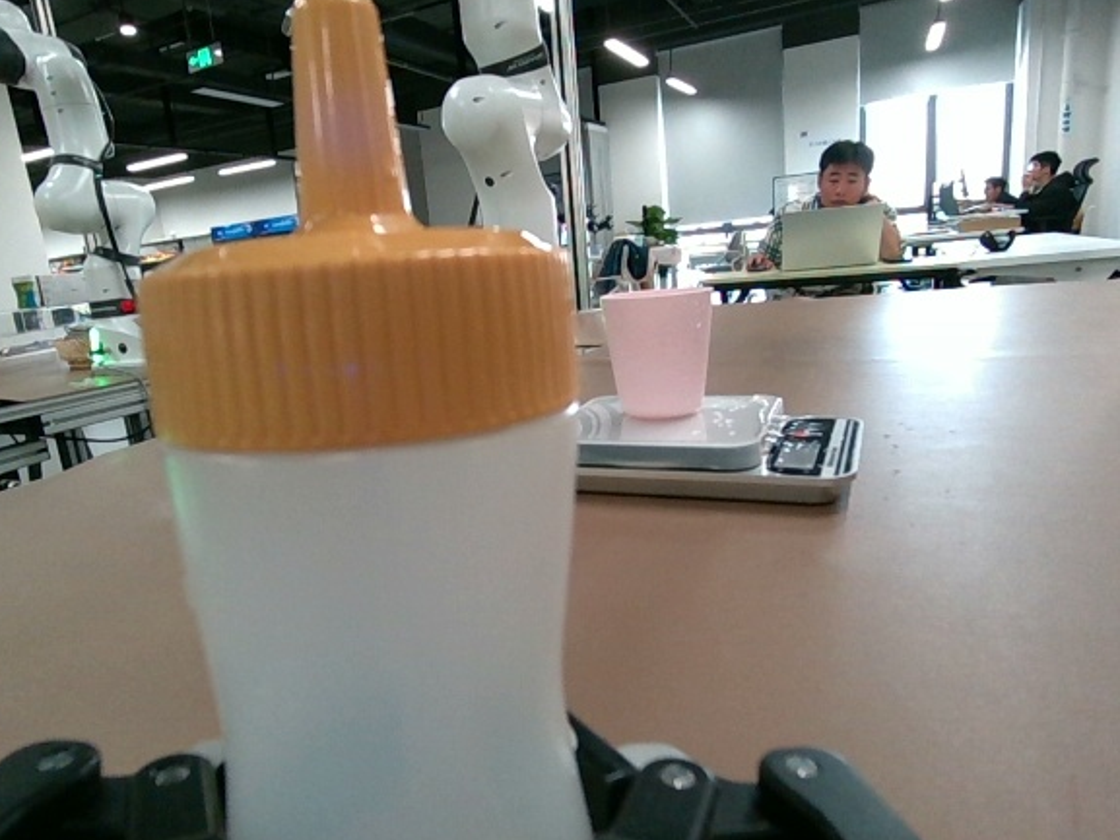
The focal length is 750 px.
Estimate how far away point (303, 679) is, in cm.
7.7
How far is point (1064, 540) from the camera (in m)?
0.35
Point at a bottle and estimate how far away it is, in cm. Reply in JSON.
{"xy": [383, 619], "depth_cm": 7.5}
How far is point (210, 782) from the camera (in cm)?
10.3
